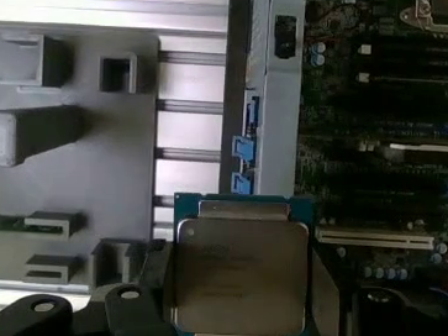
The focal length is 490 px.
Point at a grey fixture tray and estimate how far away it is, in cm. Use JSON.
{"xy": [24, 126], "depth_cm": 27.3}
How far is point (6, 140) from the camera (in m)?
0.257
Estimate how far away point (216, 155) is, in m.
0.399
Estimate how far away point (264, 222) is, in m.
0.158
